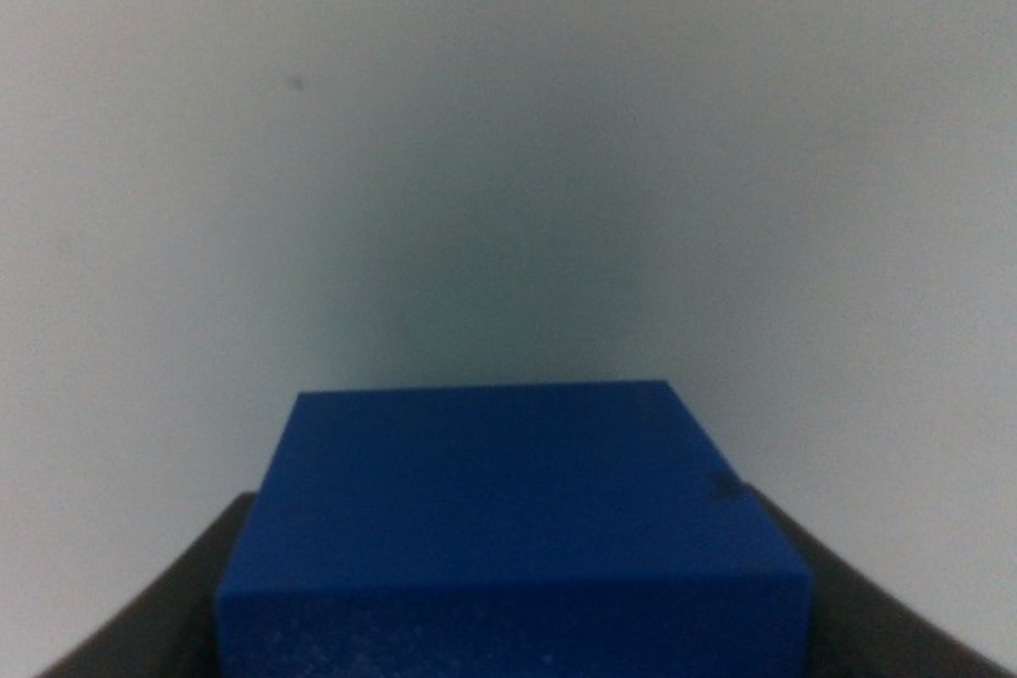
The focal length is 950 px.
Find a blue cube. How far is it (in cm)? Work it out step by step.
Pixel: (513, 545)
Opposite edges: (241, 541), (785, 541)
Span in pixels = 785 - 241 = 544 px
Physical span ≈ 5.5 cm
Depth = focal length · physical span / span in pixels = 950 · 5.5 / 544 = 9.6 cm
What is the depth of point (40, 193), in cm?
12.9
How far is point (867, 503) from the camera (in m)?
0.150
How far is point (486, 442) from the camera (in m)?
0.118
